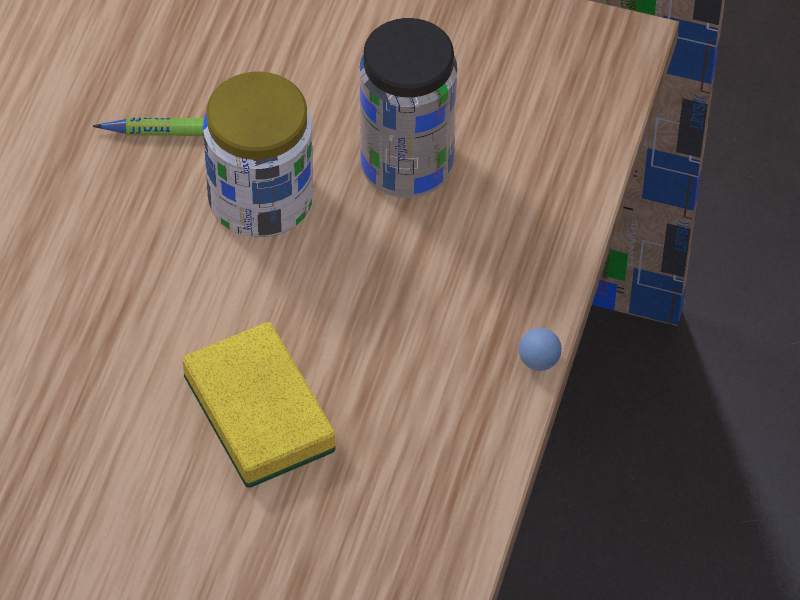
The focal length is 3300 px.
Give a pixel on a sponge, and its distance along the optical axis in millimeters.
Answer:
(259,404), 2457 millimeters

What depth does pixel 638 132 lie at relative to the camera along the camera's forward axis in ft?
8.653

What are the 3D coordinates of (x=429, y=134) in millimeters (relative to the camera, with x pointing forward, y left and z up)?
(2530, -23, 127)

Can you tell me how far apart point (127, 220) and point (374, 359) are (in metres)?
0.233

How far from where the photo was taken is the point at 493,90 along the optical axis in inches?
104.75

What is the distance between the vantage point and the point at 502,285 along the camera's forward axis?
2552 millimetres

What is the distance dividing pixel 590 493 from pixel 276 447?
33.79 inches

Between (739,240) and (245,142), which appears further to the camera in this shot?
(739,240)

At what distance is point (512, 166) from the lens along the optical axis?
261.7 cm

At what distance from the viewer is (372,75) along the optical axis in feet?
8.173

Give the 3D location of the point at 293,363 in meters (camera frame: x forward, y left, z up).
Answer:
(2.479, 0.080, -0.048)

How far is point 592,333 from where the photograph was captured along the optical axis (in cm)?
335.2

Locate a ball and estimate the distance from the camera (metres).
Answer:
(540, 349), 2.482 metres

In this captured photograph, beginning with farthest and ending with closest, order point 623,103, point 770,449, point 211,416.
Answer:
point 770,449
point 623,103
point 211,416

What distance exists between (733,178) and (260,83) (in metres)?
1.052

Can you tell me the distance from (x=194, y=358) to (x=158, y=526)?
0.136m

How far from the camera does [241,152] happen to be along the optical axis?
97.93 inches

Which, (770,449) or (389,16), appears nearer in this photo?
(389,16)

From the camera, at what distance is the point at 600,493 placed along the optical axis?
3.244 metres
